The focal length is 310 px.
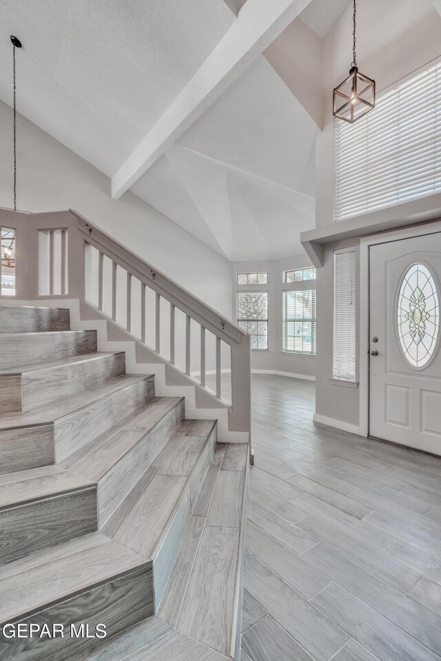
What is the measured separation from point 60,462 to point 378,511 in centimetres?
192

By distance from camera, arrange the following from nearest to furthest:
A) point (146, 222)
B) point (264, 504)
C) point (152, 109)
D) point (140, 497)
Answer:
point (140, 497), point (264, 504), point (152, 109), point (146, 222)

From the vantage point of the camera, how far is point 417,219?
2.82 m

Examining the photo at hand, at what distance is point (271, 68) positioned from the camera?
320 cm

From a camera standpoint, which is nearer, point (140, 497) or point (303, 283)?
point (140, 497)

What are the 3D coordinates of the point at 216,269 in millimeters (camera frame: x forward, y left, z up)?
(7398, 106, 1437)

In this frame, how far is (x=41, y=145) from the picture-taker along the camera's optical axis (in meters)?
5.09

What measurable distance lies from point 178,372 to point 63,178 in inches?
178

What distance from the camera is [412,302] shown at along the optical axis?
3004 millimetres

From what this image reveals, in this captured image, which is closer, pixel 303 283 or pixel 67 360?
pixel 67 360

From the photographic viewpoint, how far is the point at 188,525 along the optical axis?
1.58m

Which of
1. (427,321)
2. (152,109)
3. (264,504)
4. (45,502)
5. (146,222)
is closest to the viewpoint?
(45,502)

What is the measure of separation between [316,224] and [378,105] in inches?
48.1

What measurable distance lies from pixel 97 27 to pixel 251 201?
9.71ft

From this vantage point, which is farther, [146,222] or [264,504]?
[146,222]

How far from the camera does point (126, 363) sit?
2771 millimetres

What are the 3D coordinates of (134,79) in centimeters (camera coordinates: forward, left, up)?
(355, 98, 285)

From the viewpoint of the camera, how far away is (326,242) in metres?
3.63

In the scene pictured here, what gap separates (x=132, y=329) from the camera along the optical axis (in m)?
5.96

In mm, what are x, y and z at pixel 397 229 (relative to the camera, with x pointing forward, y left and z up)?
(3057, -1737, 992)

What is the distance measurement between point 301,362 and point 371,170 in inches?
171

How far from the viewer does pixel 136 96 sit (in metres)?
3.79

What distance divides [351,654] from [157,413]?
155cm
